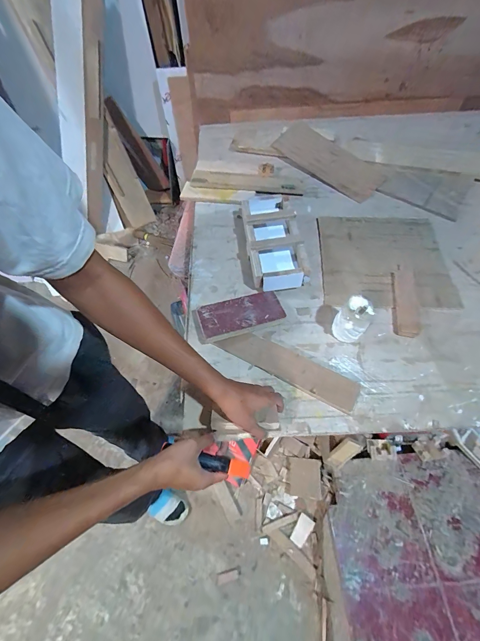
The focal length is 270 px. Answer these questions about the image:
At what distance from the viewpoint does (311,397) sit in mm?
562

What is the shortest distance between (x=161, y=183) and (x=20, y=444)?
5.600 ft

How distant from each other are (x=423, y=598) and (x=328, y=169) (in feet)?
4.341

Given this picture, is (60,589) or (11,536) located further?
(60,589)

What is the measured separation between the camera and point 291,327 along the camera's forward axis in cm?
63.5

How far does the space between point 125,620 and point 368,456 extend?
3.261 ft

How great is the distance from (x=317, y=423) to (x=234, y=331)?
0.248 meters

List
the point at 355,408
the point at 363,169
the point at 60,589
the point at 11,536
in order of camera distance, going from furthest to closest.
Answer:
1. the point at 60,589
2. the point at 363,169
3. the point at 355,408
4. the point at 11,536

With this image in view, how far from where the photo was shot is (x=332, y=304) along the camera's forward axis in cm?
65.8

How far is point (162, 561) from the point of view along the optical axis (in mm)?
975

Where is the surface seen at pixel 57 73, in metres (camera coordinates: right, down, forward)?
(-0.827, -1.118, 1.240)

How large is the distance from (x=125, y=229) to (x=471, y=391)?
184.6 cm

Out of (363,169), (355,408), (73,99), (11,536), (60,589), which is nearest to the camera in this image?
(11,536)

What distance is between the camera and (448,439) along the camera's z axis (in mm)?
1009

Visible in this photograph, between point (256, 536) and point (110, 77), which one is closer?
point (256, 536)

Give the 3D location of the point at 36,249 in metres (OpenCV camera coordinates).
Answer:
(-0.197, -0.069, 0.265)

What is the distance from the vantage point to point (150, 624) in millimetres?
896

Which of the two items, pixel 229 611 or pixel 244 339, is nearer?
pixel 244 339

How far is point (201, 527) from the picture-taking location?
3.346 feet

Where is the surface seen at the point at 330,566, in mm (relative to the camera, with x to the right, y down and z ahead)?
(286, 779, 865)

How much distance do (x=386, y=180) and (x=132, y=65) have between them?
1373mm

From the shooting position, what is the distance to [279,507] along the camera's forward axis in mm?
1033

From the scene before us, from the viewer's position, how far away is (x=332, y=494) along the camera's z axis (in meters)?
1.004
